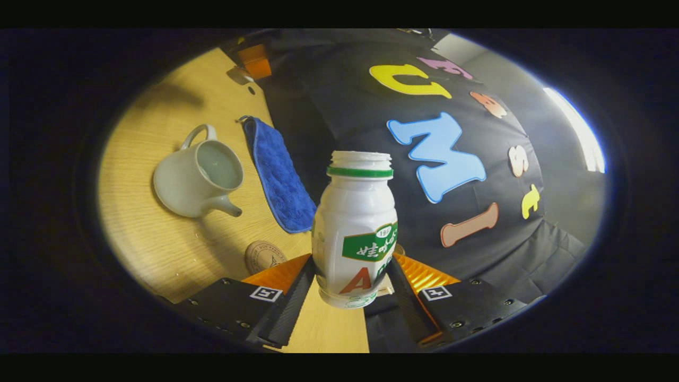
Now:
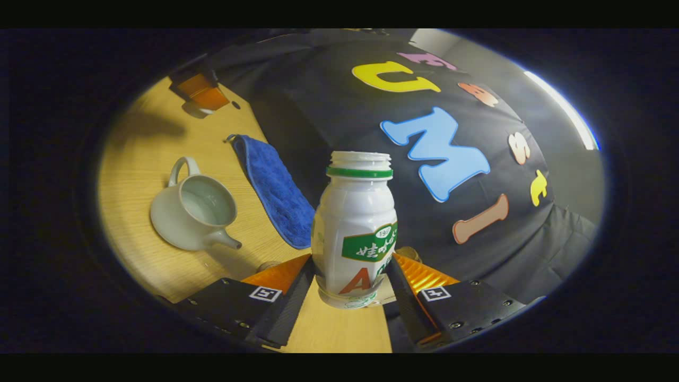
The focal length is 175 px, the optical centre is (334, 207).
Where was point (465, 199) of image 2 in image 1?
[457, 203]
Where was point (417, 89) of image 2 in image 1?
[428, 94]
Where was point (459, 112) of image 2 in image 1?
[466, 120]
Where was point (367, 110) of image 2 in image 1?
[377, 108]
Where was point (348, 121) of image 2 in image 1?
[356, 116]
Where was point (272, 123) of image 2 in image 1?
[282, 110]
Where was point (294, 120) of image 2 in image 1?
[303, 109]
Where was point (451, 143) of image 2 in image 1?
[452, 148]
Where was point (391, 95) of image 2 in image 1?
[403, 97]
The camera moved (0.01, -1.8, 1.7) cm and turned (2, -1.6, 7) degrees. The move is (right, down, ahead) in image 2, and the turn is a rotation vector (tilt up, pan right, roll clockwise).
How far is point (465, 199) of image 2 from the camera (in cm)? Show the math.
Match in image 1: (457, 203)
Lens distortion: too large to triangulate
Depth by eye ≈ 48.9 cm
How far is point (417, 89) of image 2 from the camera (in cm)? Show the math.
Match in image 1: (428, 94)
Lens distortion: too large to triangulate
Depth by eye ≈ 49.8 cm
